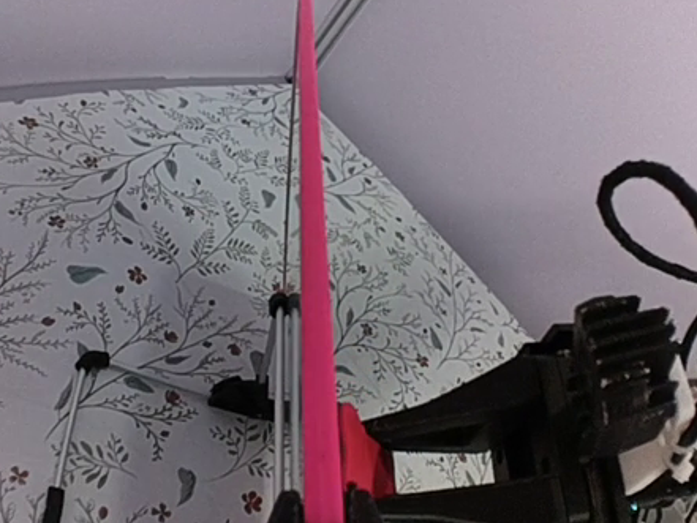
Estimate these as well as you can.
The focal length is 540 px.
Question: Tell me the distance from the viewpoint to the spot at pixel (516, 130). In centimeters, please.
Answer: 76.3 cm

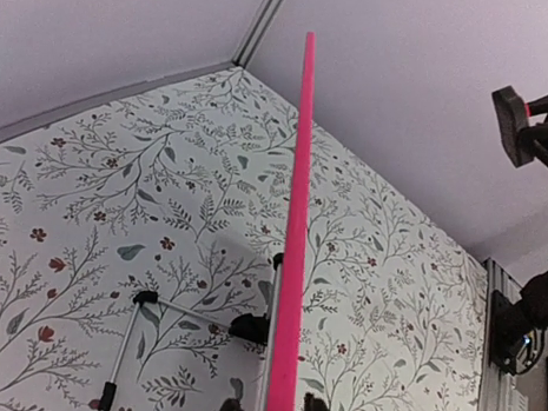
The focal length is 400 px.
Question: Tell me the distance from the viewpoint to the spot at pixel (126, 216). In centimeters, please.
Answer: 43.2 cm

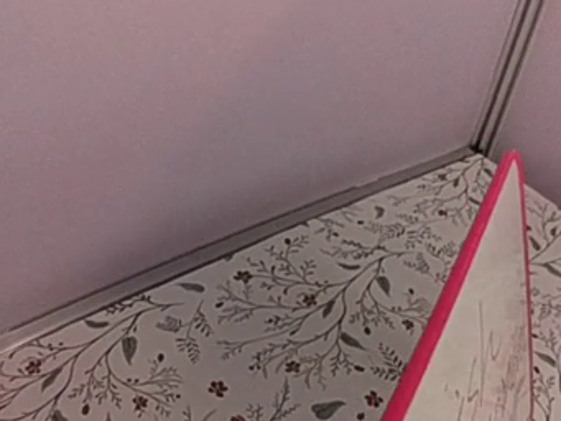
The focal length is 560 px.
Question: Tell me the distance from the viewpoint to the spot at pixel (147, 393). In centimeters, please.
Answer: 46.8 cm

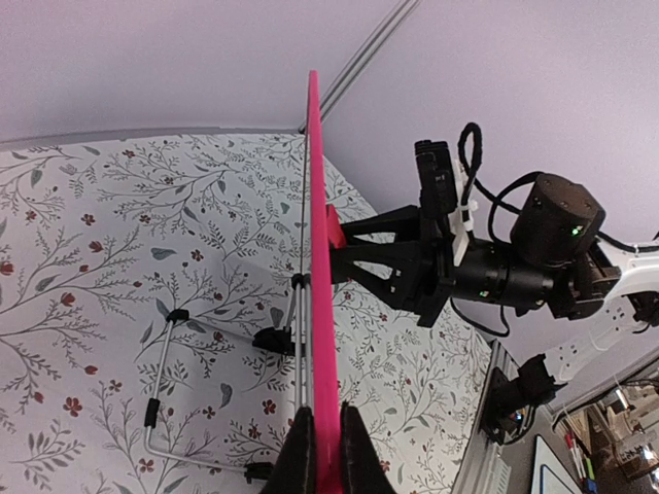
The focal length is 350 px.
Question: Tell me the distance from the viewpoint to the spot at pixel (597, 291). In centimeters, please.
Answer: 26.5 cm

